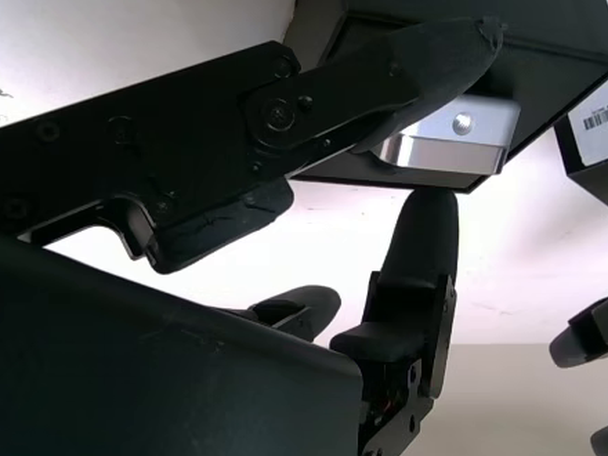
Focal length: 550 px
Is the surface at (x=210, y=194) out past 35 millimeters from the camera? yes
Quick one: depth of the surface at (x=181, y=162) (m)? approximately 0.081 meters
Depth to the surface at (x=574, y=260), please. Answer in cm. approximately 46.6 centimeters
